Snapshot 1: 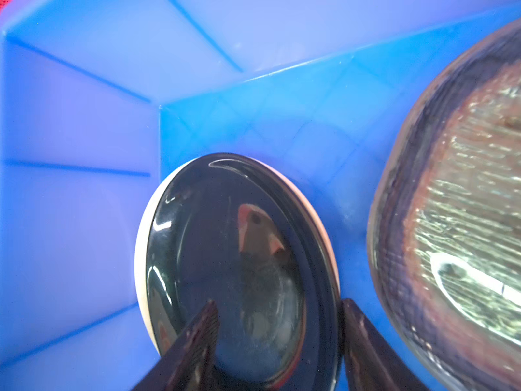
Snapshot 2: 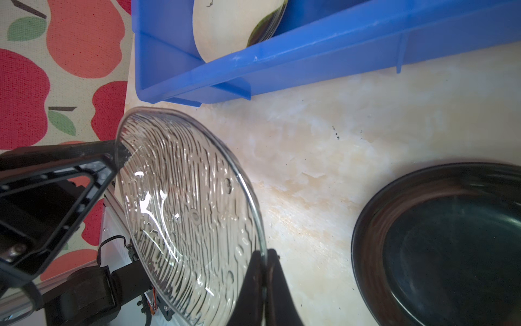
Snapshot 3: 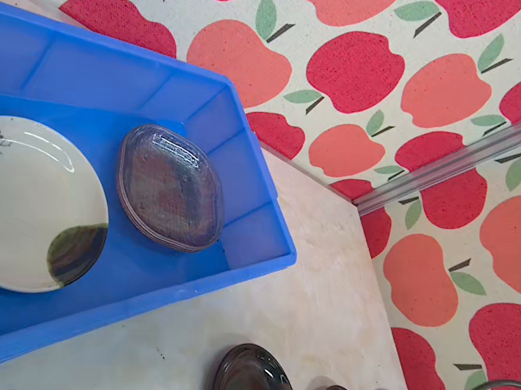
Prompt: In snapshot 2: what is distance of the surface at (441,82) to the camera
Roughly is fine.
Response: Roughly 141 millimeters

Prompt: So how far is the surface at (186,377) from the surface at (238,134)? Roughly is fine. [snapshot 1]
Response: Roughly 136 millimeters

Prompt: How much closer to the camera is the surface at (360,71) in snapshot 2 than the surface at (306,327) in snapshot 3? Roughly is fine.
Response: 448 millimeters

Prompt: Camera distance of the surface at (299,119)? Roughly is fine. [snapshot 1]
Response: Roughly 144 millimeters

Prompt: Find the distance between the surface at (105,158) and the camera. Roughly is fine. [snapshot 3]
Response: Roughly 415 millimeters

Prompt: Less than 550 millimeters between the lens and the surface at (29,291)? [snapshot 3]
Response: Yes

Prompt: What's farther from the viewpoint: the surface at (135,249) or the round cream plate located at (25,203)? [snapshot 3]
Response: The surface at (135,249)

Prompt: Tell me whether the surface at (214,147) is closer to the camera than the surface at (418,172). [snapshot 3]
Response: Yes

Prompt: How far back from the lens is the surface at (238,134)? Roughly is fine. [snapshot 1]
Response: Roughly 167 millimeters

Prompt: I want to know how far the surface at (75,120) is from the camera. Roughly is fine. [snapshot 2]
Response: Roughly 456 millimeters

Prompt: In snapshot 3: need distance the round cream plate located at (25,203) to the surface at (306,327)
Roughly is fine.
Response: Roughly 442 millimeters

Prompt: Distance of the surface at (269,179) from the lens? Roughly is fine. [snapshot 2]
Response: Roughly 231 millimeters

